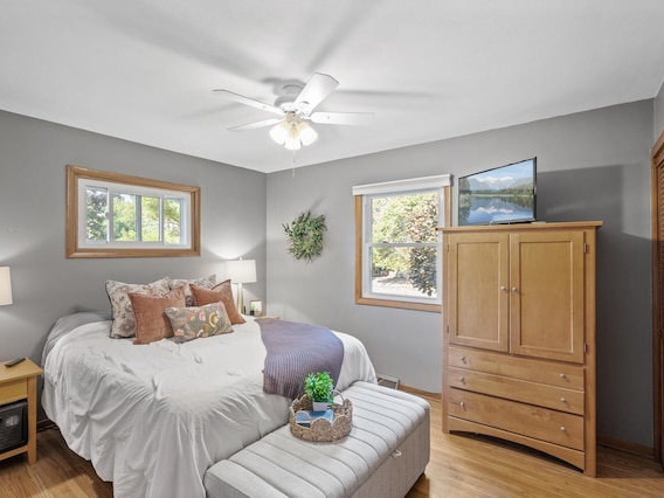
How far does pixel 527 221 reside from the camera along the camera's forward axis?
2.65 meters

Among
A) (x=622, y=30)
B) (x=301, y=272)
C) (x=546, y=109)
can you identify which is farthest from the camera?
(x=301, y=272)

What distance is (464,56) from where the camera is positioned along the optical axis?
204 cm

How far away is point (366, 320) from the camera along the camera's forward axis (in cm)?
397

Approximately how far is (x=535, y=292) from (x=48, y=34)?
10.3ft

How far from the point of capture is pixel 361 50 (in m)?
1.97

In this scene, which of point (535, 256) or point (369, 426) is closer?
point (369, 426)

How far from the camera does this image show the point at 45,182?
9.70 feet

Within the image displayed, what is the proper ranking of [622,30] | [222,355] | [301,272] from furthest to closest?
1. [301,272]
2. [222,355]
3. [622,30]

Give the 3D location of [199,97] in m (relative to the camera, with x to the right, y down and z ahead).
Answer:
(-0.90, -1.03, 2.57)

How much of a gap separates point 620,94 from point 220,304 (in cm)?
325

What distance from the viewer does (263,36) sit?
185 centimetres

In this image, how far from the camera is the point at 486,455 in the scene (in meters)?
2.58

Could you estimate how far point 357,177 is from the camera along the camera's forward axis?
4052 mm

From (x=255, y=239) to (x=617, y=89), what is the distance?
3697mm

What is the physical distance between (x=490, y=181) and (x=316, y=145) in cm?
167

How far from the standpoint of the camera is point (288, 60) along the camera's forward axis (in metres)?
2.06

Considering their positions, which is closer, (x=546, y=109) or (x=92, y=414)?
(x=92, y=414)

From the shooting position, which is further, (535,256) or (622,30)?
(535,256)

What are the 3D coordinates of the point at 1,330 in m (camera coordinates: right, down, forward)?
(-2.39, 0.59, 2.72)

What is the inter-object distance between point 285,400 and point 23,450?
1.80 meters

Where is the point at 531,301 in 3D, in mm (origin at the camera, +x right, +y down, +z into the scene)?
(1351, 353, 2557)

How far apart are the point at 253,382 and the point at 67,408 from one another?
1263 millimetres
